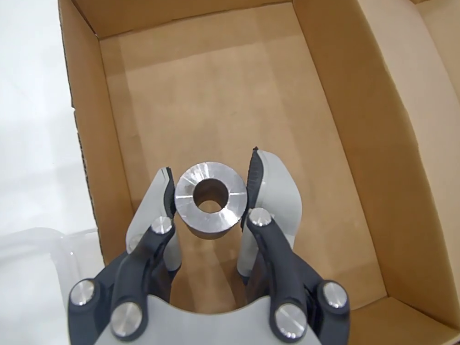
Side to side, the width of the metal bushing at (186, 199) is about 37 millimetres.
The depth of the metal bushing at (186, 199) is 110 millimetres.
